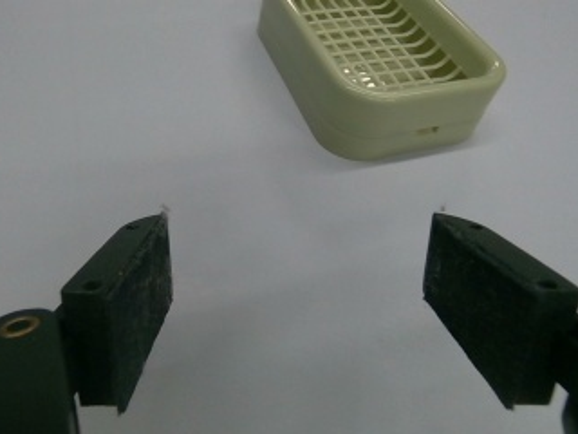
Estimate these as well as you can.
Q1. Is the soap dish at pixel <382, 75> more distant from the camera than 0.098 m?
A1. yes

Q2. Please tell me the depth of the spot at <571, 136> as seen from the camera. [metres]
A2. 0.211

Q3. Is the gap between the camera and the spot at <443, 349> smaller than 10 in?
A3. yes

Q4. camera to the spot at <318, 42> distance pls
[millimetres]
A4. 173

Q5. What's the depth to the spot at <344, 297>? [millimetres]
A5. 140

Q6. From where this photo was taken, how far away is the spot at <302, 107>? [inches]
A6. 7.5

